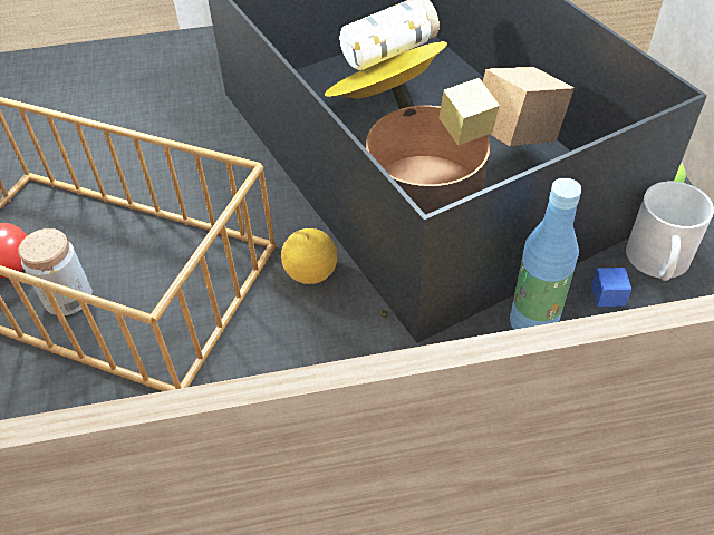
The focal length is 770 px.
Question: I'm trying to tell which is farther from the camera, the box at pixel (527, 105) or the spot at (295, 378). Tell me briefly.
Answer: The box at pixel (527, 105), I'd say.

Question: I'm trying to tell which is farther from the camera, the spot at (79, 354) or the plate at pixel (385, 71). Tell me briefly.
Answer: The plate at pixel (385, 71), I'd say.

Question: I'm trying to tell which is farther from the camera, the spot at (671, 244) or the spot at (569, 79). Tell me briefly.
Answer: The spot at (569, 79), I'd say.

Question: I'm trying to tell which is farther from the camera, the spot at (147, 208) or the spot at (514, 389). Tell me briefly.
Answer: The spot at (147, 208), I'd say.

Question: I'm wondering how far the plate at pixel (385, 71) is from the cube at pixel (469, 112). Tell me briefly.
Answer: About 19.4 centimetres.

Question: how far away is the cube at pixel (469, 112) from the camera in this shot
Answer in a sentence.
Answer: The cube at pixel (469, 112) sits about 99.6 centimetres away.

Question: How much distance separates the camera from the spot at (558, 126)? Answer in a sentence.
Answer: I'd estimate 106.5 centimetres.

